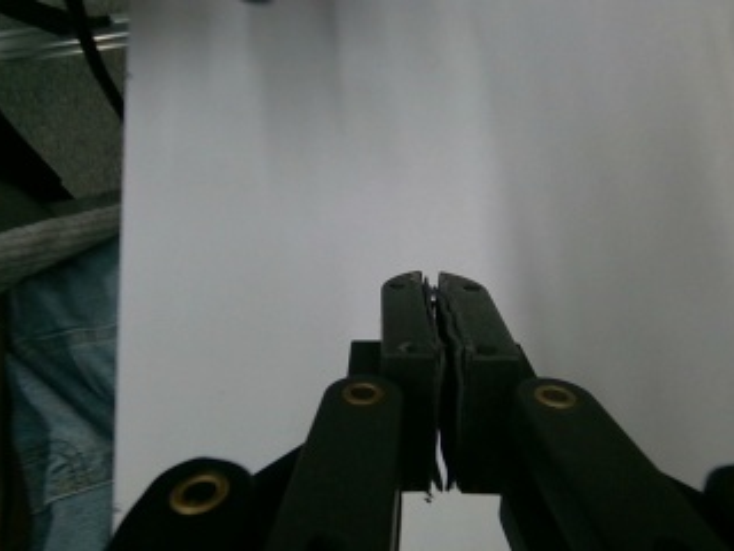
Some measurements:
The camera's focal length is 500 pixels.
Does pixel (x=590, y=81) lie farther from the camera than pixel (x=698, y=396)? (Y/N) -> Y.
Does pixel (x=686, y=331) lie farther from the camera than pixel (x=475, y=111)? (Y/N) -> N.
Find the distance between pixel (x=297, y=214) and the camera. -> 8.9 in.
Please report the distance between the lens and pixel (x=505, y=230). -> 8.2 in.
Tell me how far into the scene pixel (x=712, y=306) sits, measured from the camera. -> 7.4 in.
